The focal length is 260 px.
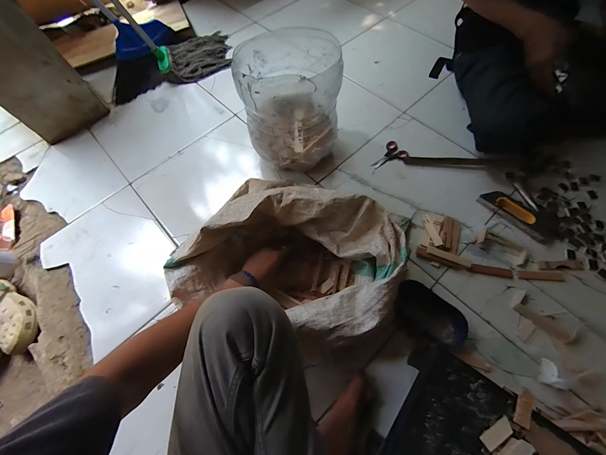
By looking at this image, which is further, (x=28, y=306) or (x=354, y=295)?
(x=28, y=306)

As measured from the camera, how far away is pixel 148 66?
943 millimetres

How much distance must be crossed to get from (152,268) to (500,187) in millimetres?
936

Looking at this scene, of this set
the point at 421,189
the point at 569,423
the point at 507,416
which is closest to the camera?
the point at 507,416

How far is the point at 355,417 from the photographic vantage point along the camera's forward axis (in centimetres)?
44.9

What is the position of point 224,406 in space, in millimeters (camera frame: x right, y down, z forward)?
(-95, 216, 315)

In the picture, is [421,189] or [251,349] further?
[421,189]

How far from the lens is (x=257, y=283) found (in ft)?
1.724

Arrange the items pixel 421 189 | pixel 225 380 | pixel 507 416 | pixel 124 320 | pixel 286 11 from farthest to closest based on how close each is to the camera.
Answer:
1. pixel 286 11
2. pixel 421 189
3. pixel 124 320
4. pixel 507 416
5. pixel 225 380

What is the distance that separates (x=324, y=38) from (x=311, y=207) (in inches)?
15.28

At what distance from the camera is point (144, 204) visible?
0.752 metres

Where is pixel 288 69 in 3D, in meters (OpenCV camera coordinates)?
(-0.038, -0.420, 0.693)

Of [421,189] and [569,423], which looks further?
[421,189]

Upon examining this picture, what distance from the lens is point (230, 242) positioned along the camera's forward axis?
0.609 meters

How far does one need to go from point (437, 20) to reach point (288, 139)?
33.85 inches

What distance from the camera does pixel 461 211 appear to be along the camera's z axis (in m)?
0.679

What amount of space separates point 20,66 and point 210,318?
96.7 centimetres

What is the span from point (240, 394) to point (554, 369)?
59.7cm

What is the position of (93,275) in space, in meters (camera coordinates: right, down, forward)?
(-0.538, 0.122, 0.670)

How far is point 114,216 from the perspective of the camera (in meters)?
0.736

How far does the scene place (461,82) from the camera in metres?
0.823

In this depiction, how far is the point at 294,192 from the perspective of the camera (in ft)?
1.707

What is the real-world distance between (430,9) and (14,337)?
5.619 feet
